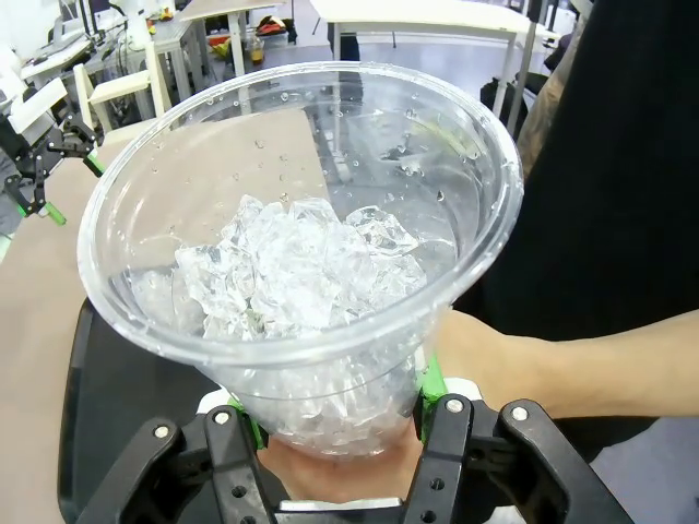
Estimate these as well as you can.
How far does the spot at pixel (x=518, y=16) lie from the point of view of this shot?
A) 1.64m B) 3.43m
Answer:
A) 1.64m
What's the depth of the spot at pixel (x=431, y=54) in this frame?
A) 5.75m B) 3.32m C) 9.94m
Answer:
B) 3.32m
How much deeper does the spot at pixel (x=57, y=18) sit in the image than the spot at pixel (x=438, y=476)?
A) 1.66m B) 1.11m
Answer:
A) 1.66m
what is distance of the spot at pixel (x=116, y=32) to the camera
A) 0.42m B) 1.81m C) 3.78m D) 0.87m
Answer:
B) 1.81m
